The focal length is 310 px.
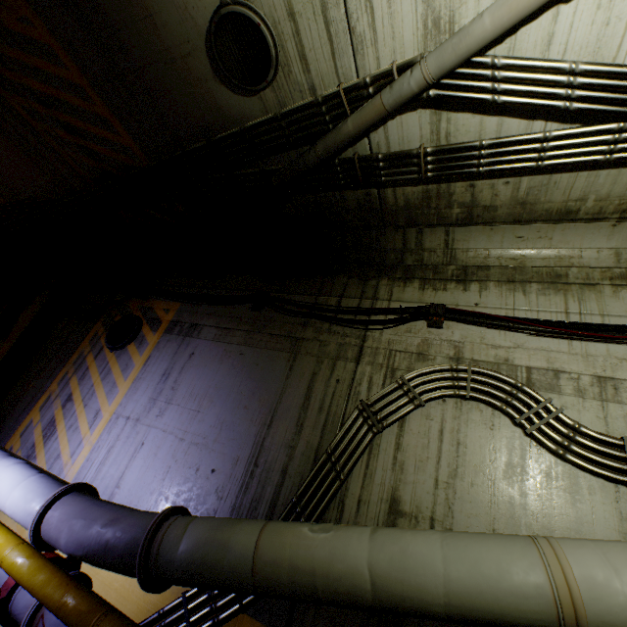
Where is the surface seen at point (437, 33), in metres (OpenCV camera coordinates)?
(1.18, -2.67, 2.99)

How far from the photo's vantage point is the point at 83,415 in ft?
18.0

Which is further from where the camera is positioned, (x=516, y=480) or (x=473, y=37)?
(x=516, y=480)

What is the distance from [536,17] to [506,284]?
284 centimetres

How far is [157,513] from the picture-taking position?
9.90 ft

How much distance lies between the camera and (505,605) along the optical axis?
74.4 inches

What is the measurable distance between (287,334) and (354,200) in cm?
237

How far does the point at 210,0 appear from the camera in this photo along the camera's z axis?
3.31 m

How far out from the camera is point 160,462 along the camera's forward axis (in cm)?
451

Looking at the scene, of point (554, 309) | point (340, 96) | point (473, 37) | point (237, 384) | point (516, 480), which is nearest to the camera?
point (473, 37)

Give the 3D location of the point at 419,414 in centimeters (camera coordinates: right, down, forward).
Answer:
(128, 122, 378)

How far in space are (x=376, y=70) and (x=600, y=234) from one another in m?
3.53

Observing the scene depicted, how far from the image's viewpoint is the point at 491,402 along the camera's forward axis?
11.6ft

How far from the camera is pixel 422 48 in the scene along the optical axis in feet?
10.2

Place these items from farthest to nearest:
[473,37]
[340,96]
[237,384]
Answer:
[237,384] > [340,96] > [473,37]

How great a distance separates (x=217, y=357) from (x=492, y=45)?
5190 mm

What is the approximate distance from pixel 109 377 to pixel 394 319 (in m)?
5.26

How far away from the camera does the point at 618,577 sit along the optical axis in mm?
1804

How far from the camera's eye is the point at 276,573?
232cm

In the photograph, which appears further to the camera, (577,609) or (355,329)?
(355,329)

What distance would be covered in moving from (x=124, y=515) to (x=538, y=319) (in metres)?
5.04

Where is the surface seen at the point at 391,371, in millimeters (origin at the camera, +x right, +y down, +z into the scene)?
(1043, 781, 4199)

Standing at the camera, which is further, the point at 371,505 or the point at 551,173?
the point at 551,173
